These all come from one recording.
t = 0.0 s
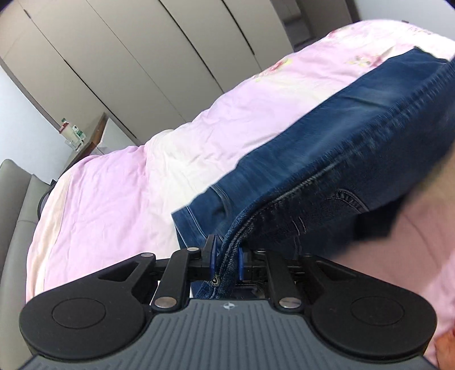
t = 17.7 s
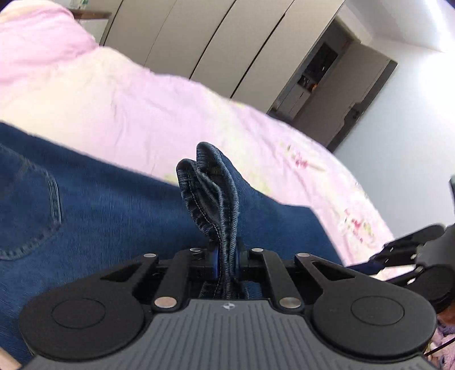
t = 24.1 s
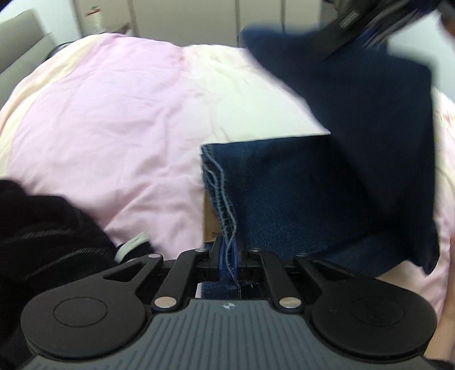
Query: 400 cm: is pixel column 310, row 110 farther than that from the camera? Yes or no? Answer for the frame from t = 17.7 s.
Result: no
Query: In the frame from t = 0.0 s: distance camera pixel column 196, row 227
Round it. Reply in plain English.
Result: It's roughly 33 cm from the lens.
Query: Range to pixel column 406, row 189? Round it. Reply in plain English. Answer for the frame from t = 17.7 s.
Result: Depth: 160 cm.
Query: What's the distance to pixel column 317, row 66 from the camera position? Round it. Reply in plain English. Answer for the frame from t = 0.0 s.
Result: About 53 cm from the camera.
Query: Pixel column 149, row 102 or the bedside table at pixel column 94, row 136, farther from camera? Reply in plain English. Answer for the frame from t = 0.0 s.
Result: Pixel column 149, row 102 is further.
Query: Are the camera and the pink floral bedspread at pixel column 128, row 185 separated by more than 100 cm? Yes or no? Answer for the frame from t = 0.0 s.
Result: no
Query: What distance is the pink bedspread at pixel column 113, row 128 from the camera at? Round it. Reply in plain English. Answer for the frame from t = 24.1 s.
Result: Estimated at 31 cm.
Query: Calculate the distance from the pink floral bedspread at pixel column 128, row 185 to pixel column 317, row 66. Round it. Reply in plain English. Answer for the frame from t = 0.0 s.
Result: My estimate is 69 cm.
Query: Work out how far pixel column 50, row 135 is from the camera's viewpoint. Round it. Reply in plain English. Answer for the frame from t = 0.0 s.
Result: The depth is 123 cm.
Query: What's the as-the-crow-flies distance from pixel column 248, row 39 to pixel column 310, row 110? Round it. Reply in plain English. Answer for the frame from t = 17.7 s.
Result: 169 cm or so.
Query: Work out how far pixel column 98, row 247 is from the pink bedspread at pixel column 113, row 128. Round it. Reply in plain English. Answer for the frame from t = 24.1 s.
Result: It's about 23 cm.
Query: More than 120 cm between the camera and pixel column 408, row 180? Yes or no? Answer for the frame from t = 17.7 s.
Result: yes
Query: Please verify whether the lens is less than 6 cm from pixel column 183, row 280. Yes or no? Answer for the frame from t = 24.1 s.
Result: no
